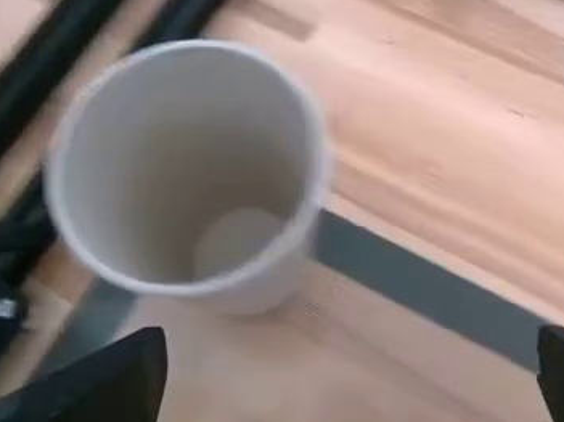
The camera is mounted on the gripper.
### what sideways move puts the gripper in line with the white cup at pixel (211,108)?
Close to 1.8 inches left.

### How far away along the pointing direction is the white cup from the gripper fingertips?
Something like 4.0 inches.

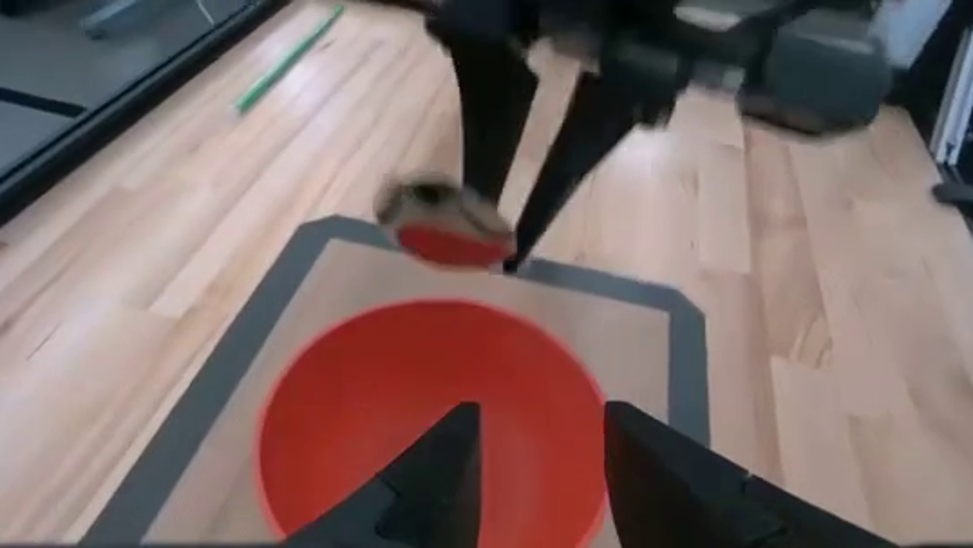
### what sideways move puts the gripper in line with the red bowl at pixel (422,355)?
Close to 1.9 inches left.

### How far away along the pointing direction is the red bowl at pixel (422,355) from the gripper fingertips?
Something like 7.4 inches.

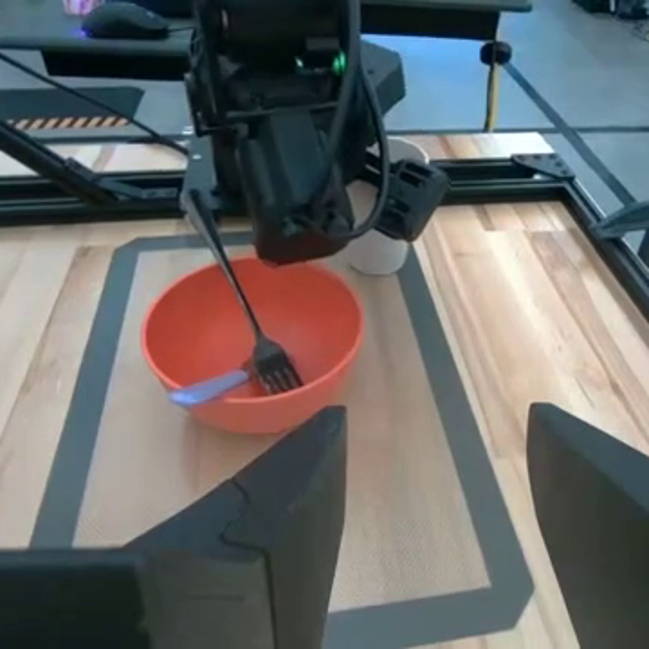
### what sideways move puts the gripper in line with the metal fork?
Close to 3.7 inches left.

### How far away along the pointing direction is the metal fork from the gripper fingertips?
Something like 11.6 inches.

